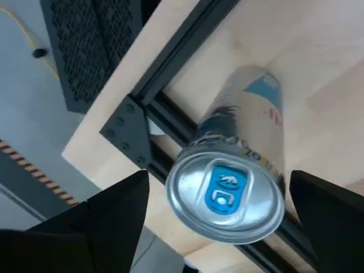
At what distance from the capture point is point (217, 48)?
0.222m

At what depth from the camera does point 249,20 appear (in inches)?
7.96

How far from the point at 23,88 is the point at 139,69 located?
161.2cm

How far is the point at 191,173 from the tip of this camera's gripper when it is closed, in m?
0.018

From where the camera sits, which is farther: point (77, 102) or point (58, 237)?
point (77, 102)

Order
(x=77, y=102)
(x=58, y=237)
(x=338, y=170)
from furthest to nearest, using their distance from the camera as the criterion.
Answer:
(x=77, y=102)
(x=338, y=170)
(x=58, y=237)

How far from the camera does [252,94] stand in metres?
0.156

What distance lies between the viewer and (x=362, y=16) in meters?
0.173

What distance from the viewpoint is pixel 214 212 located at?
12.1 centimetres

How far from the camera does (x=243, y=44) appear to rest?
0.212 metres

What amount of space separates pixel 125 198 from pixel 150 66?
18.5cm

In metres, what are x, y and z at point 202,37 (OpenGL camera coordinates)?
(0.018, 0.085, -0.211)

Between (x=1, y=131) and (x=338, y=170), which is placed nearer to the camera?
(x=338, y=170)

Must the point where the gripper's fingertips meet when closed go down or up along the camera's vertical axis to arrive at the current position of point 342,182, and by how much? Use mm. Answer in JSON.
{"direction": "down", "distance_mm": 25}

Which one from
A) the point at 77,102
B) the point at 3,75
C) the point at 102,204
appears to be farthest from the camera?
the point at 3,75

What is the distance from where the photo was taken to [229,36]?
0.213 m

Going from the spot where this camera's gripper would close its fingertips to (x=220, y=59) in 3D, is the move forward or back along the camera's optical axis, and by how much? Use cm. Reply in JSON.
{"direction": "forward", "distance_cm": 11.6}

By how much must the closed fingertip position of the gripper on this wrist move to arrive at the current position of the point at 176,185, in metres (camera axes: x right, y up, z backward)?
(-0.019, -0.005, -0.019)

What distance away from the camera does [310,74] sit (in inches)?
7.97

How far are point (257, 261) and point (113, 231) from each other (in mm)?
283

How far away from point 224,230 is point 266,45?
15.8cm

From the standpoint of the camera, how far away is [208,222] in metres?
0.125

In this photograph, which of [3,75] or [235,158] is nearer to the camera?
[235,158]

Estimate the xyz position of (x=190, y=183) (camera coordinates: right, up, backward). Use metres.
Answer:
(0.005, -0.024, -0.124)

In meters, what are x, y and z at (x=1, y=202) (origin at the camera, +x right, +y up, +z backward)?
(-1.633, -0.595, -2.298)
